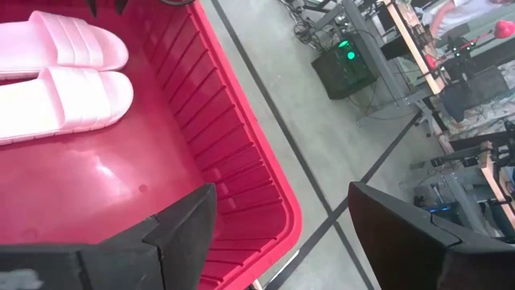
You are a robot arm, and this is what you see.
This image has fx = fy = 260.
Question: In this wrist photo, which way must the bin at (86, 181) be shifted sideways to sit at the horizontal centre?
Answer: right

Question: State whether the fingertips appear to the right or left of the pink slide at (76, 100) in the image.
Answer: right

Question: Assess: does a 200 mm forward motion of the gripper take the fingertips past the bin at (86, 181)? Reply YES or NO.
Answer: NO

